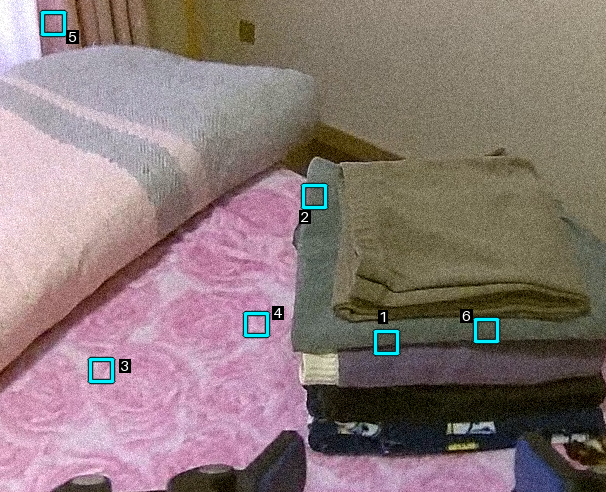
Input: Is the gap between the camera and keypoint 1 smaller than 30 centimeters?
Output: no
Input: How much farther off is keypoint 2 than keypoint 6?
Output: 9 centimeters
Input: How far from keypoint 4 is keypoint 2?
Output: 22 centimeters
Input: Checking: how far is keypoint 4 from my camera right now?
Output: 72 centimeters
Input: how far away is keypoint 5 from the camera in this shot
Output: 132 centimeters
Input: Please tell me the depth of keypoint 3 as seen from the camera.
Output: 66 centimeters
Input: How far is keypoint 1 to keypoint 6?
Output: 8 centimeters
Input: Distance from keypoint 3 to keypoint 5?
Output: 104 centimeters
